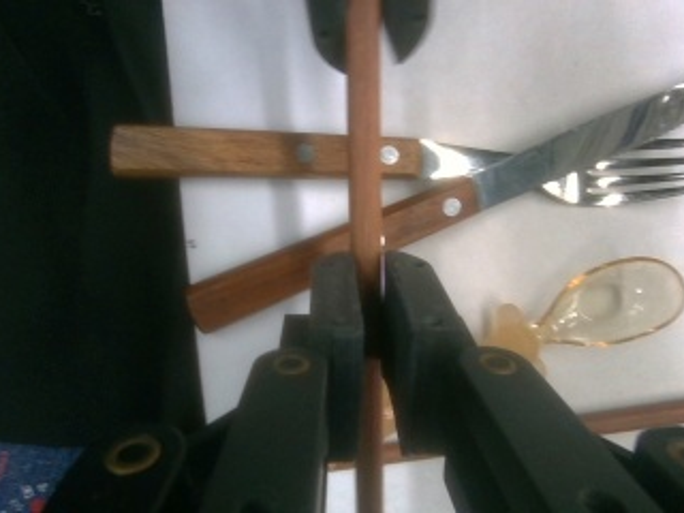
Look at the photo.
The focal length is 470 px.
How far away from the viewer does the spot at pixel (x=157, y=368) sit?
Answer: 15.5 centimetres.
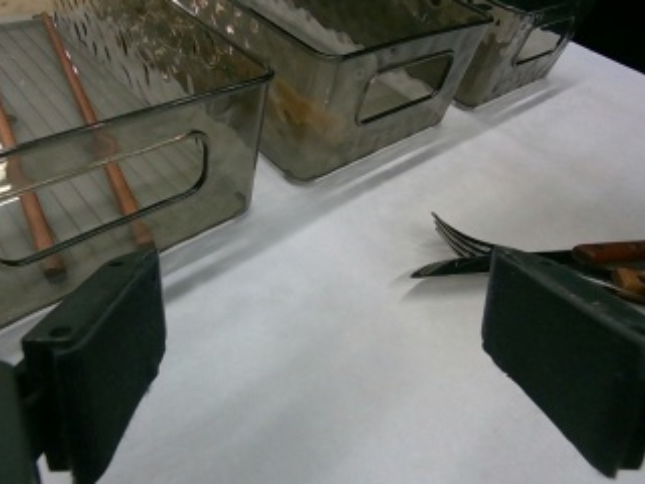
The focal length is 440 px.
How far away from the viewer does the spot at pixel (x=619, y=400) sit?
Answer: 7.0 centimetres.
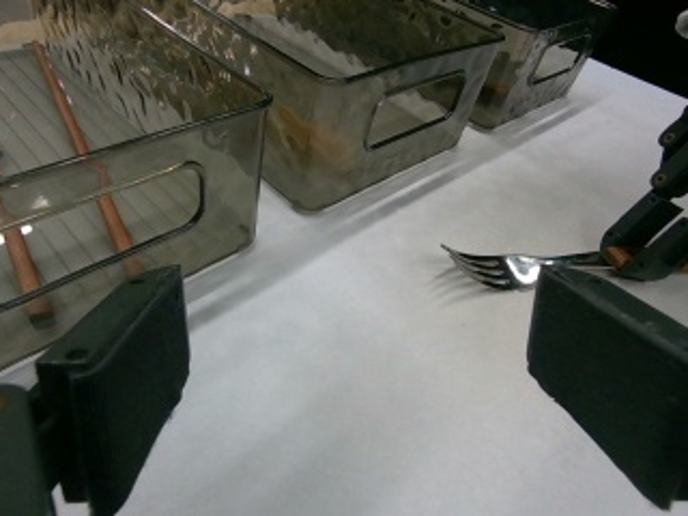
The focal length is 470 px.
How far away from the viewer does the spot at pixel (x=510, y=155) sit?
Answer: 34.4 centimetres.
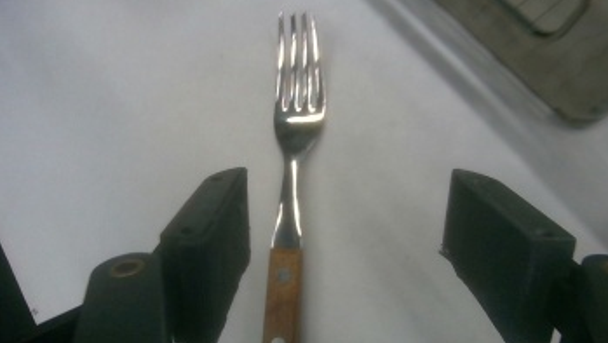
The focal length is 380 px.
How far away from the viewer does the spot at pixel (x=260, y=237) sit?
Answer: 17.0 centimetres.
